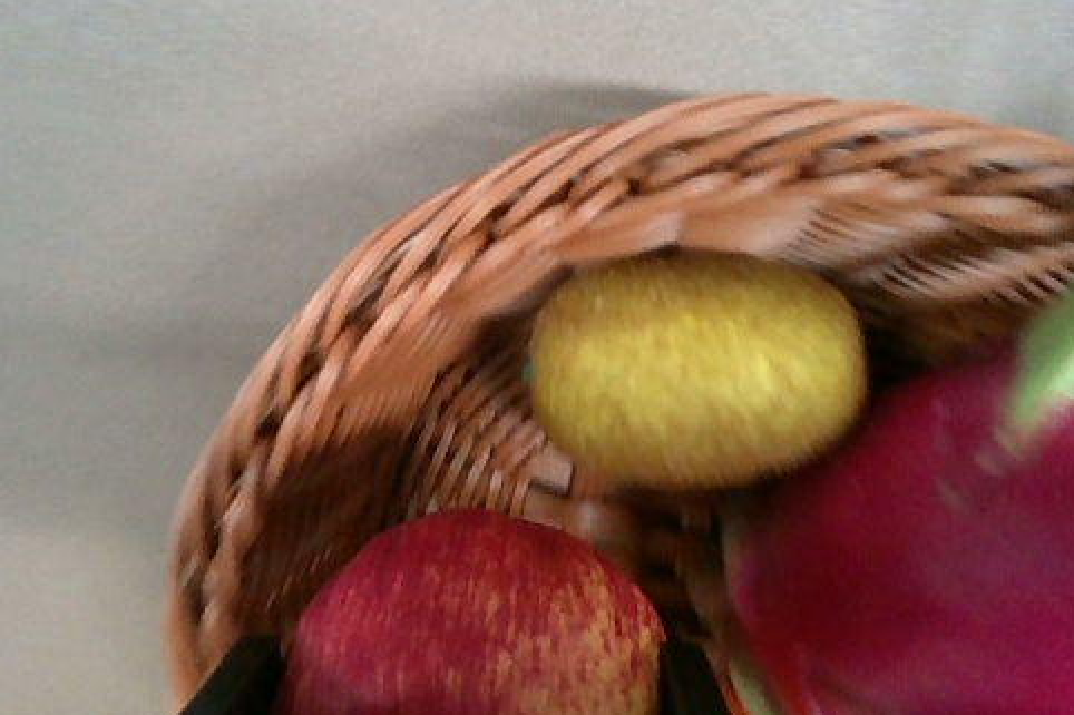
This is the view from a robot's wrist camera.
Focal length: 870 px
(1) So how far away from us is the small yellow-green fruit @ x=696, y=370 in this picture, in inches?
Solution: 6.1
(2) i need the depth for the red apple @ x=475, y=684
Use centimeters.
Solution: 13.1
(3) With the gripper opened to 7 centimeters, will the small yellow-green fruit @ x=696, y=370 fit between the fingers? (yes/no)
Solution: yes
